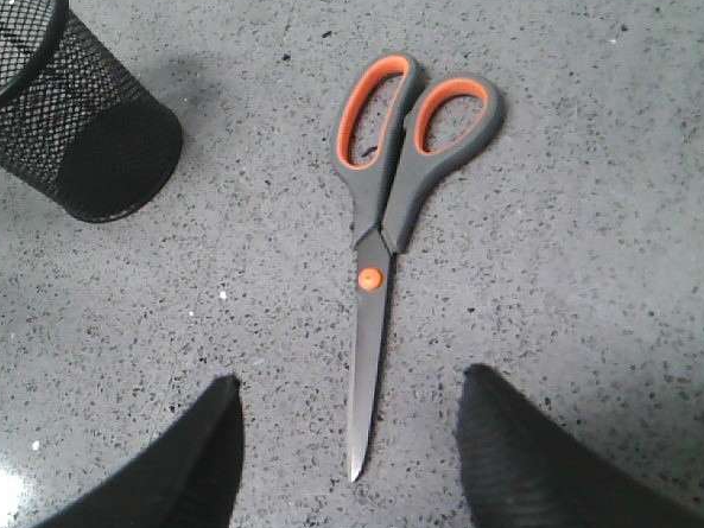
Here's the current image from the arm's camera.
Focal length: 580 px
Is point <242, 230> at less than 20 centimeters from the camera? no
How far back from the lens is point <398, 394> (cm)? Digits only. 23
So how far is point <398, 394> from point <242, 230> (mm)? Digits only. 116
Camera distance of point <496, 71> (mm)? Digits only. 283
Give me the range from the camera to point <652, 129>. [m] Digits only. 0.25
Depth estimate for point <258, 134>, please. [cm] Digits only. 32
